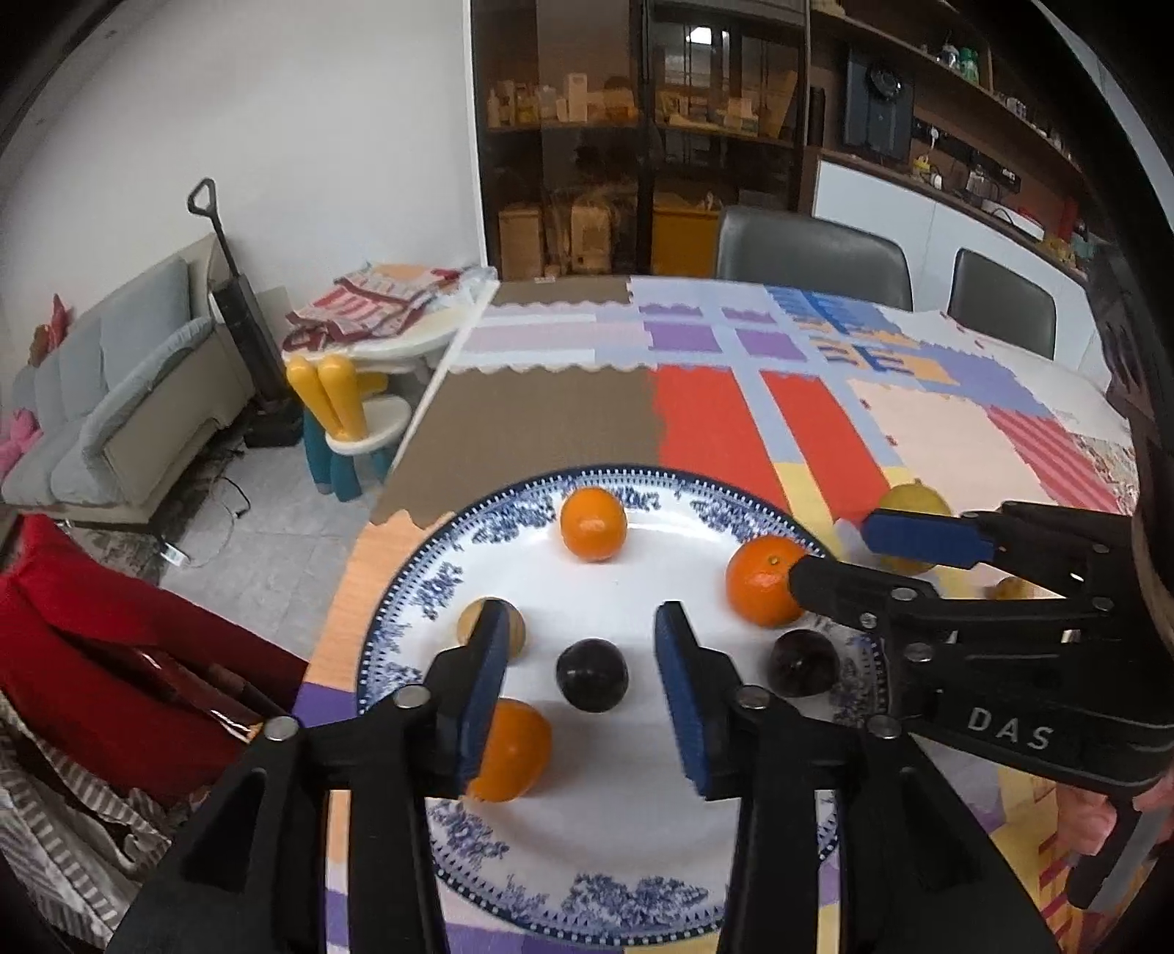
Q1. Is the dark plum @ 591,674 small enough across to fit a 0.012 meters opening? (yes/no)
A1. no

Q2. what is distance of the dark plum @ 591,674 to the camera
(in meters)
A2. 0.149 meters

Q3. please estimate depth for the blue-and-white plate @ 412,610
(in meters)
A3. 0.184 meters

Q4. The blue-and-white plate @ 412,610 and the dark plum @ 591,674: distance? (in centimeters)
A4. 8.6 centimeters

